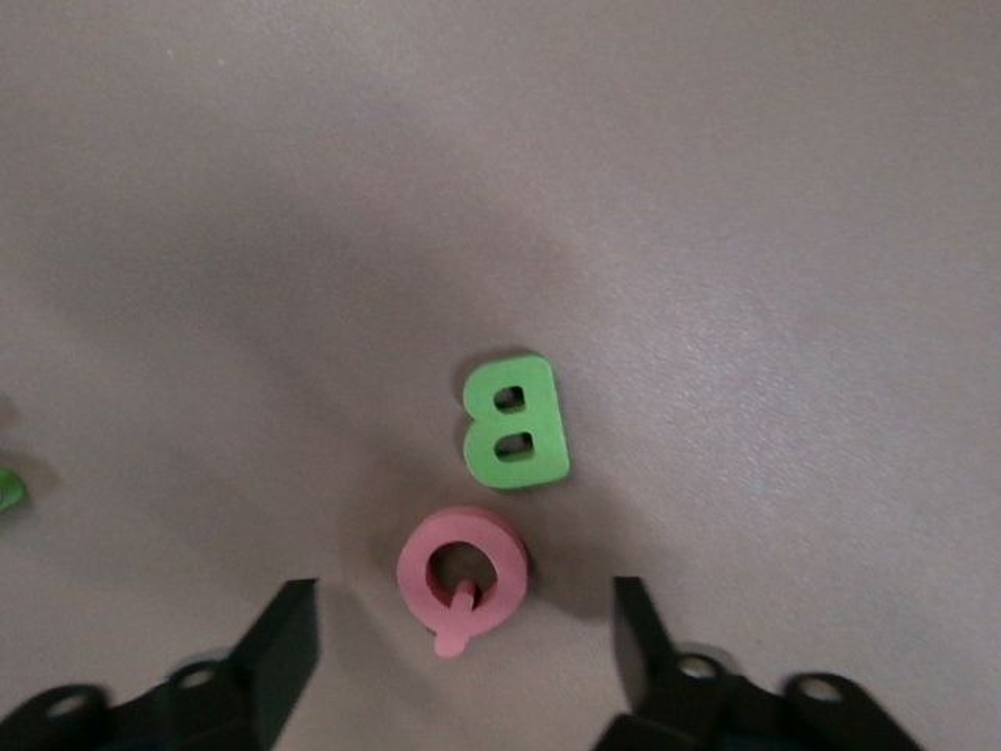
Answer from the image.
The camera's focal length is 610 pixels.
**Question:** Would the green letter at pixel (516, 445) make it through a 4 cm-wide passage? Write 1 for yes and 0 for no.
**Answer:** 1

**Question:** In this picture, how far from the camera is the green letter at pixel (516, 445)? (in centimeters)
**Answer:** 15.4 cm

